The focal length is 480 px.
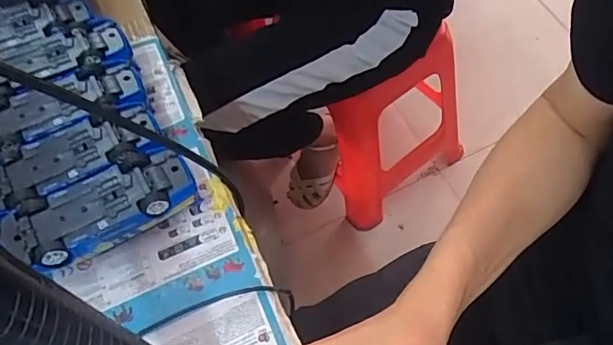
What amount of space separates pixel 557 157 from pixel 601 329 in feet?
0.542

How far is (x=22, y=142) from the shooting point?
438 millimetres

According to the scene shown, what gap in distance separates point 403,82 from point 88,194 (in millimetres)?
621

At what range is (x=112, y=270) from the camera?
16.11 inches

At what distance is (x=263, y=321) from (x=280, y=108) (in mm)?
477

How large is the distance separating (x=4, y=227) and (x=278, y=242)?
0.742m

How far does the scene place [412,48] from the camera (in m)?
0.810

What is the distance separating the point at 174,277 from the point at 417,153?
81.8cm

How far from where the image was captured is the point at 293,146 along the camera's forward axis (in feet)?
3.216

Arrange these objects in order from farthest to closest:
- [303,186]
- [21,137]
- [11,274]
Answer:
[303,186] > [21,137] > [11,274]

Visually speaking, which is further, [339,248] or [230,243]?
[339,248]

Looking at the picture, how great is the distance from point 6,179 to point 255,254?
7.60 inches

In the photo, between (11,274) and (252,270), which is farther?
(252,270)

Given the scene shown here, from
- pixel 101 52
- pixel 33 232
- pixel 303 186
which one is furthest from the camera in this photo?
pixel 303 186

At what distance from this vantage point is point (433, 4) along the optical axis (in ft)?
2.468

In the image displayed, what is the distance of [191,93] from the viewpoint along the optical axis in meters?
0.499

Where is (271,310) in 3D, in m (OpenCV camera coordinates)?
(-0.024, 0.105, 0.371)

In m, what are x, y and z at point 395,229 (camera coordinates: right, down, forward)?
(0.233, 0.148, 1.211)

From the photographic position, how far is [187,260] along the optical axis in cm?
40.4

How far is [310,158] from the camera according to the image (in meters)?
1.119

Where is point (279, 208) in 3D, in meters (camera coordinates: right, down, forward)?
(-0.056, 0.089, 1.174)

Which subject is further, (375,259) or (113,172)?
(375,259)

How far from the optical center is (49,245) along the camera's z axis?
38.1 cm
